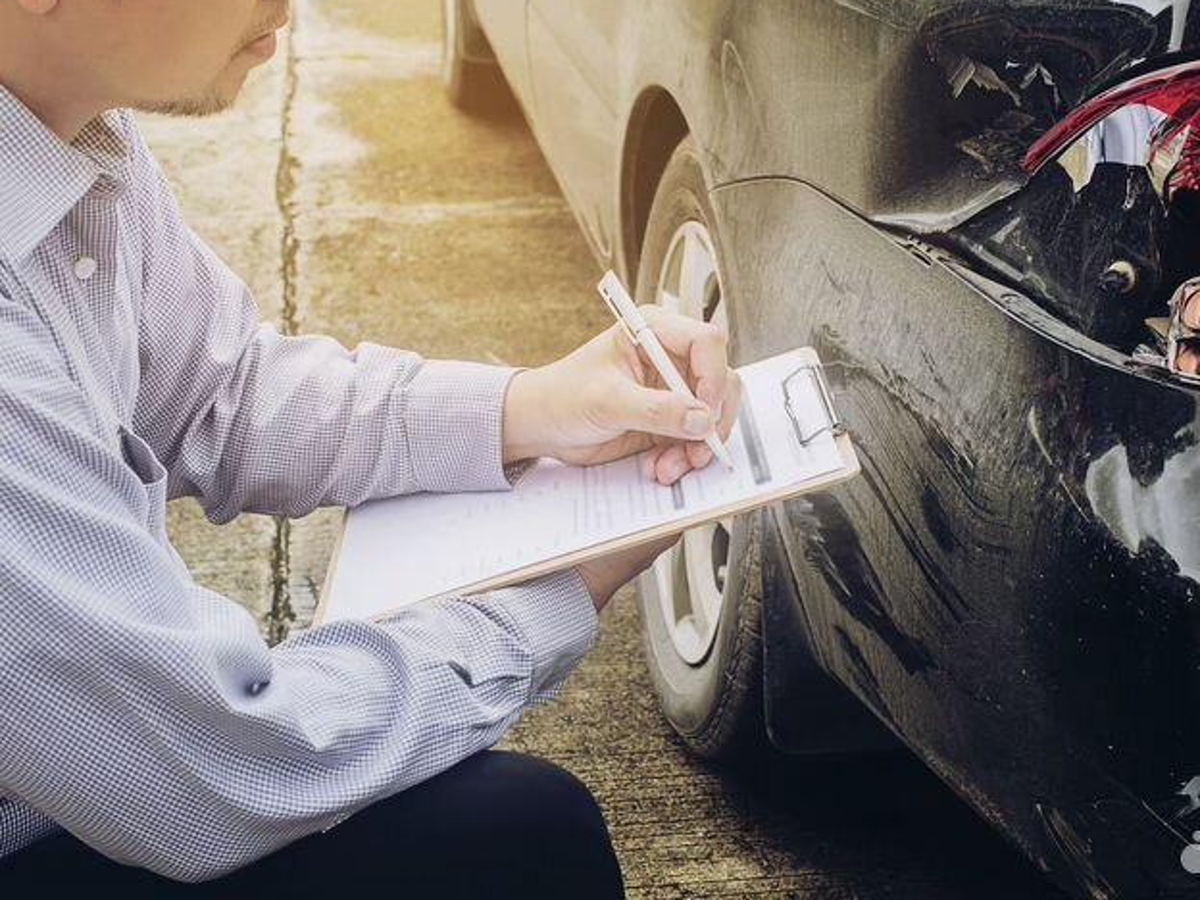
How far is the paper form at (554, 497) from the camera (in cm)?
169.3
